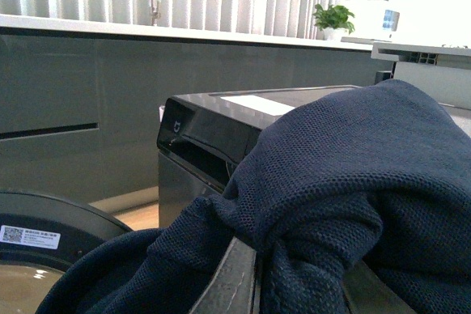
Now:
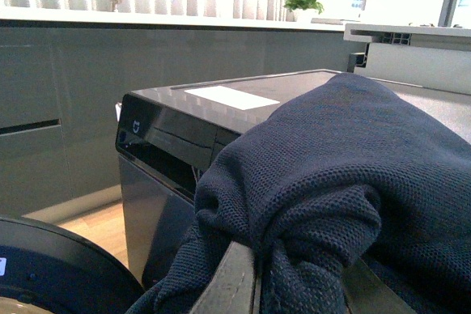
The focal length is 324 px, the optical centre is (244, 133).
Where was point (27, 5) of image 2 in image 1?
[77, 18]
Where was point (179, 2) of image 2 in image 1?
[213, 19]
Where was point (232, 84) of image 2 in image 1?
[263, 94]
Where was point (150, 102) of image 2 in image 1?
[191, 105]
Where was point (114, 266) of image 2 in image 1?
hidden
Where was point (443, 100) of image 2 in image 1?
[467, 118]
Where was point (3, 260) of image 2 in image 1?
[58, 235]
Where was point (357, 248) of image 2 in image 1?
on the gripper
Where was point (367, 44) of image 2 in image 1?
[393, 62]
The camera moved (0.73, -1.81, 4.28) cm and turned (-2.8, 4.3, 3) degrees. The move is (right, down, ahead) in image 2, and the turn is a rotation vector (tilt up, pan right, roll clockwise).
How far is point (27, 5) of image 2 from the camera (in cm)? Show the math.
In image 1: (77, 18)
Lens distortion: small
Without the rotation = (77, 18) rotated by (2.8, -4.3, -3) degrees = (35, 4)
Parallax in x = 35 - 27 = 8 px, too small to triangulate
Estimated depth ≈ 151.8 cm
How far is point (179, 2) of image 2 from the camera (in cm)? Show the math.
In image 1: (213, 19)
Lens distortion: small
Without the rotation = (213, 19) rotated by (2.8, -4.3, -3) degrees = (181, 2)
Parallax in x = 181 - 179 = 2 px, too small to triangulate
Estimated depth ≈ 202.2 cm
